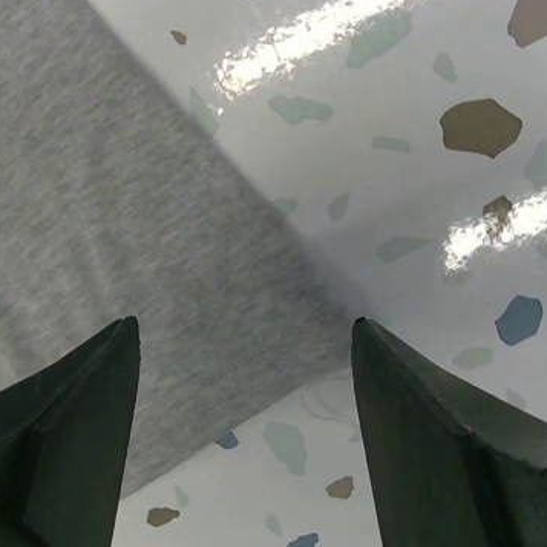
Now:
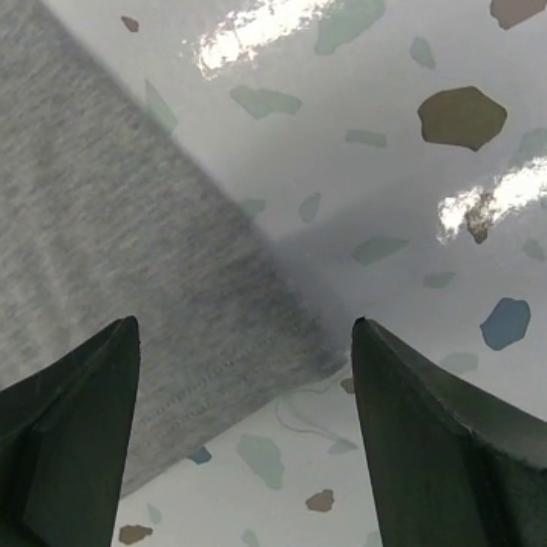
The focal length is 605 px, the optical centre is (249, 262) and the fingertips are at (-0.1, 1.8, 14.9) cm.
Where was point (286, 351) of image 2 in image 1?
[314, 340]
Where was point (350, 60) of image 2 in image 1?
[378, 73]
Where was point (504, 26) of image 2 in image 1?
[521, 45]
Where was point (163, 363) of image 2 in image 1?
[196, 351]
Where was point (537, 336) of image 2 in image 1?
out of view
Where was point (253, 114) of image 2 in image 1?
[288, 120]
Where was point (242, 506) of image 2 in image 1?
[266, 491]
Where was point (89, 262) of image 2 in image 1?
[132, 254]
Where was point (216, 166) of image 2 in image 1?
[253, 167]
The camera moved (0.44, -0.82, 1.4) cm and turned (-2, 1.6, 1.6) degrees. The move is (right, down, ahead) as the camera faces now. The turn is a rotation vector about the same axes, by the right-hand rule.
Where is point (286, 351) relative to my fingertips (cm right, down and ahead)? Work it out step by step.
Match in image 1: (314, 340)
Lens distortion: small
Corrected for the turn = (314, 340) rotated by (2, -1.6, -1.6) degrees = (299, 317)
Disparity in y = 317 − 351 = -34 px
Pixels from centre = 317 − 262 = 55 px
Depth = (focal length × move down − pixels from centre × move ahead) ÷ disparity = (605 × (-0.82) − 55 × 1.4) ÷ (-34) = (-496.1 − 77) ÷ (-34) = -573.1 ÷ (-34) = 16.9 cm
Right of the camera = (x − centre x) × depth ÷ focal length = (286 − 249) × 16.9 ÷ 605 = 1.0 cm
Down from the camera = (y − centre y) × depth ÷ focal length = (351 − 262) × 16.9 ÷ 605 = 2.5 cm
From the fingertips = (right, down, depth) − fingertips = (1.0, 2.5, 16.9) − (-0.1, 1.8, 14.9) = (1.1, 0.7, 2.0) cm
Between the fingers? no
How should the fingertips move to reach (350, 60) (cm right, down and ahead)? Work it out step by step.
Match in image 1: (378, 73)
Lens distortion: small
Corrected for the turn = (378, 73) rotated by (2, -1.6, -1.6) degrees = (356, 47)
Disparity in y = 47 − 60 = -13 px
Pixels from centre = 47 − 262 = -215 px
Depth = (focal length × move down − pixels from centre × move ahead) ÷ disparity = (605 × (-0.82) − (-215) × 1.4) ÷ (-13) = (-496.1 − (-301)) ÷ (-13) = -195.1 ÷ (-13) = 15.0 cm
Right of the camera = (x − centre x) × depth ÷ focal length = (350 − 249) × 15.0 ÷ 605 = 2.5 cm
Down from the camera = (y − centre y) × depth ÷ focal length = (60 − 262) × 15.0 ÷ 605 = -5.0 cm
From the fingertips = (right, down, depth) − fingertips = (2.5, -5.0, 15.0) − (-0.1, 1.8, 14.9) = (2.6, -6.8, 0.1) cm
Between the fingers? no
